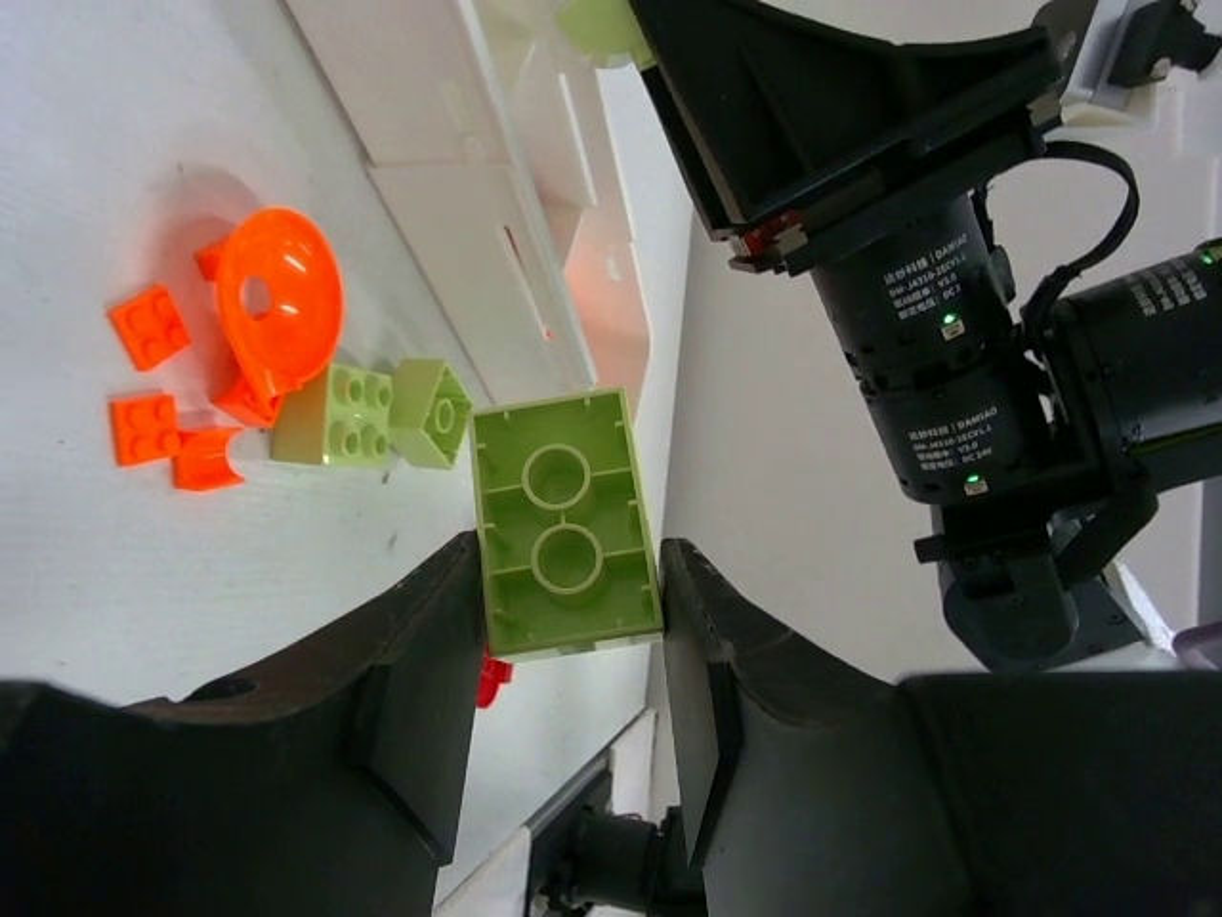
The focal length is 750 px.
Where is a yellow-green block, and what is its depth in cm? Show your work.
Position in the image: (333, 421)
Endpoints: (329, 465), (333, 366)
Size in pixels = sqrt((333 - 329)^2 + (465 - 366)^2) = 99 px
Physical size ≈ 3.0 cm
Depth = focal length * physical size / size in pixels = 750 * 3.0 / 99 = 22.7 cm
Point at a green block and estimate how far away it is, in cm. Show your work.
Position in the image: (569, 574)
Endpoints: (545, 402), (578, 650)
Size in pixels = sqrt((578 - 545)^2 + (650 - 402)^2) = 250 px
Physical size ≈ 4.9 cm
Depth = focal length * physical size / size in pixels = 750 * 4.9 / 250 = 14.7 cm
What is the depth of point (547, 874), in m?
0.515
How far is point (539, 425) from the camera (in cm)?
14.8
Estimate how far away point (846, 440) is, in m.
0.828
